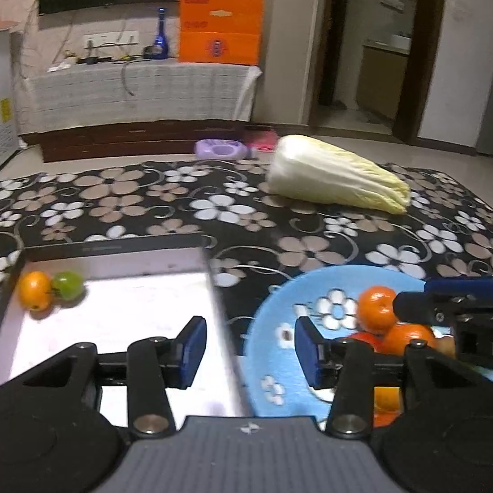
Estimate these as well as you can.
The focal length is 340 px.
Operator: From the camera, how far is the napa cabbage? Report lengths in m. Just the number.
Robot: 0.415
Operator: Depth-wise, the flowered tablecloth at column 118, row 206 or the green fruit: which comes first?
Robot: green fruit
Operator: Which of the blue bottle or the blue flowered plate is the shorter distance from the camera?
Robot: blue flowered plate
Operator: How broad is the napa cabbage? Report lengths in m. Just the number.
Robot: 0.075
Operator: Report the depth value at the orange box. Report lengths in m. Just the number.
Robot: 1.394
